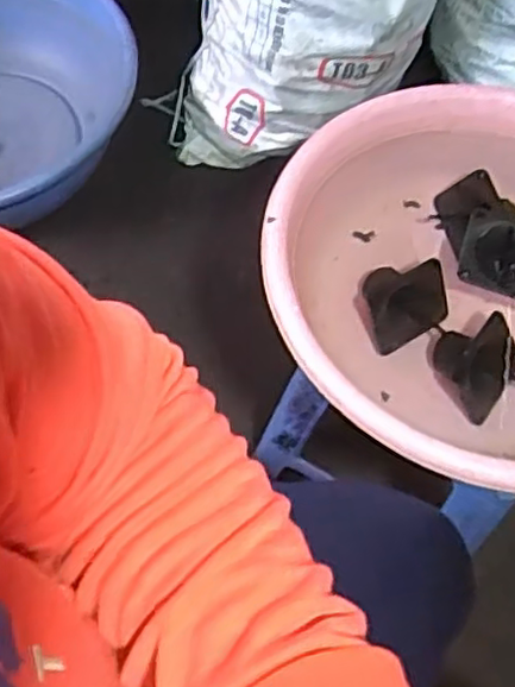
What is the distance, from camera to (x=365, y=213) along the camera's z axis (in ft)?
2.91

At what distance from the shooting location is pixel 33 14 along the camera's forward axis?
4.824 ft

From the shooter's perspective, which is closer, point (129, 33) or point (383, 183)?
point (383, 183)

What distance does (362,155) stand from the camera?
0.87m

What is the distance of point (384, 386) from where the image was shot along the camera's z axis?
82.0cm

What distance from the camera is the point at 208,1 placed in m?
1.37

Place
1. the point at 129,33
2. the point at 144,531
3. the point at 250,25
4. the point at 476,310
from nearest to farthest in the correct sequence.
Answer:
1. the point at 144,531
2. the point at 476,310
3. the point at 250,25
4. the point at 129,33

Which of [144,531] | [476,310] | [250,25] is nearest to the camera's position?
[144,531]

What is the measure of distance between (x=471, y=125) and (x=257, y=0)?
21.39 inches

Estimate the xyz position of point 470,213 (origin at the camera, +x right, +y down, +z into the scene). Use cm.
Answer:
(22.5, -14.0, 83.9)

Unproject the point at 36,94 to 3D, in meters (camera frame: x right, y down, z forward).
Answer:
(-0.461, -0.519, 1.548)

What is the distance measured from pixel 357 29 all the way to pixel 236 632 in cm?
115.4

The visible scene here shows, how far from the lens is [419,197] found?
2.952 ft

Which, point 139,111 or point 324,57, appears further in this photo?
point 139,111

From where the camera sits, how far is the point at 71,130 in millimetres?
1555

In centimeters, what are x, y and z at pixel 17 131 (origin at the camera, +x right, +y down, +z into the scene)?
(-50.9, -44.9, 157.6)

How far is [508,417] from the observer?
802mm

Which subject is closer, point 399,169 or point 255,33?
point 399,169

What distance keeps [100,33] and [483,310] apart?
39.96 inches

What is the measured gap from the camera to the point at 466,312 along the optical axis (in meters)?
0.85

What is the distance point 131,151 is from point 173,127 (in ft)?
0.36

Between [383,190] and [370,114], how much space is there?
0.293 ft

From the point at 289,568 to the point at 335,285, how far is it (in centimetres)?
61.5
